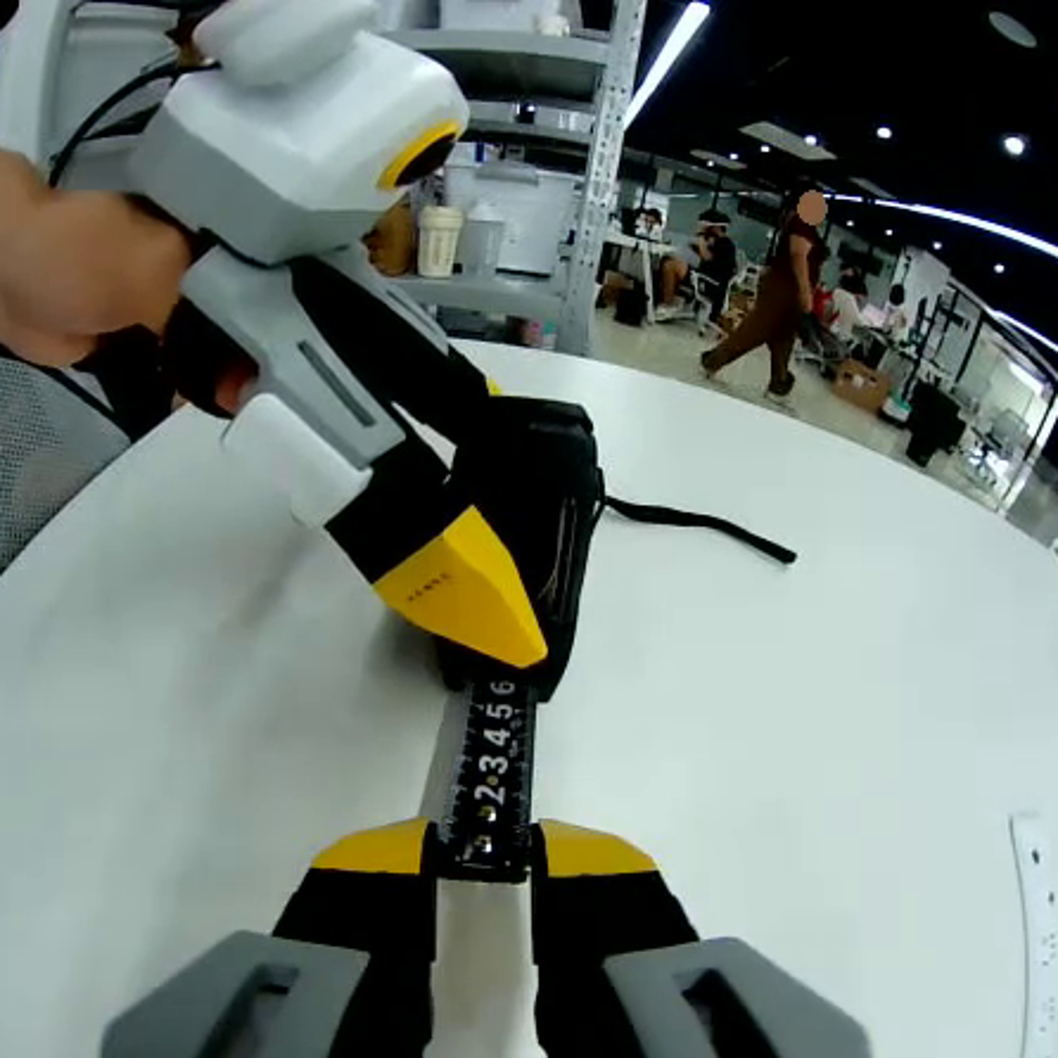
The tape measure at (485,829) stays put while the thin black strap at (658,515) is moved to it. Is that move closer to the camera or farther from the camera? closer
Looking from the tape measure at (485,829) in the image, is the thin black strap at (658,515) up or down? up
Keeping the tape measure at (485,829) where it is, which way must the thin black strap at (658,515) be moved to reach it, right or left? left
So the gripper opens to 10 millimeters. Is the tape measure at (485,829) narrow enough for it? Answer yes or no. no
